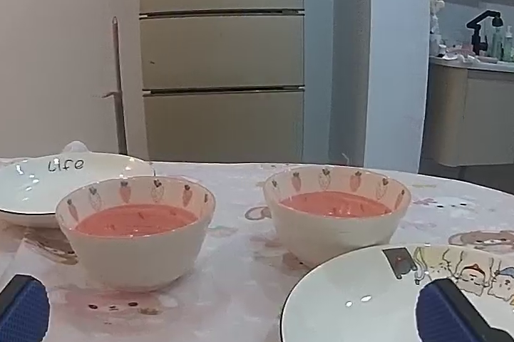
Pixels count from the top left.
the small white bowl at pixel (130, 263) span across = 99 mm
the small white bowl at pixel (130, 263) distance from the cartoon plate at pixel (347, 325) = 151 mm
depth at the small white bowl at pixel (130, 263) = 282 mm
